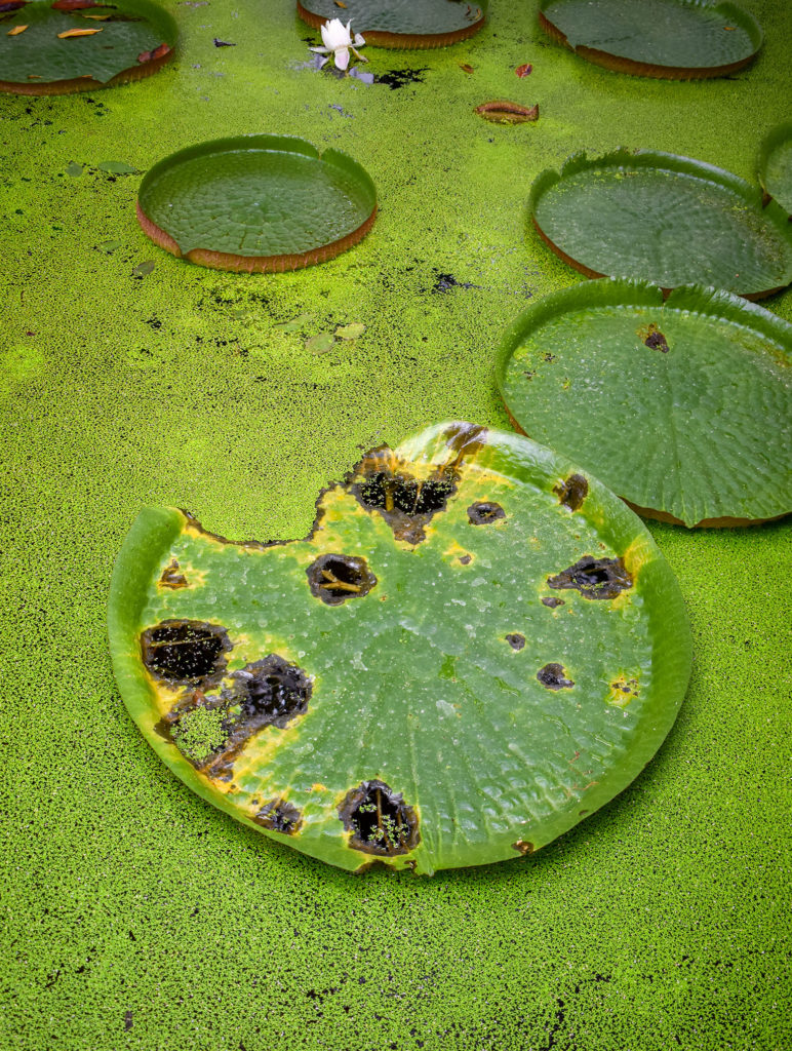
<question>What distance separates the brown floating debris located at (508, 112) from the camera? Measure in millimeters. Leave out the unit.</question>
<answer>4111</answer>
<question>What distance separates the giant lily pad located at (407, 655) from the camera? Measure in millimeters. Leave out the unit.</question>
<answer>2204</answer>
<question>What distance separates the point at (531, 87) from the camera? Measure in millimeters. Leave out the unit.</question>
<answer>4327</answer>
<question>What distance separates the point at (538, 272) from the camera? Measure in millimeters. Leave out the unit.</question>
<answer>3361</answer>
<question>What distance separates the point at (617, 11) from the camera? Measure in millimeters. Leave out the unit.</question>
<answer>4723</answer>
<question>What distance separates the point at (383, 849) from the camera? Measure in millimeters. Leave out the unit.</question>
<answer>2000</answer>
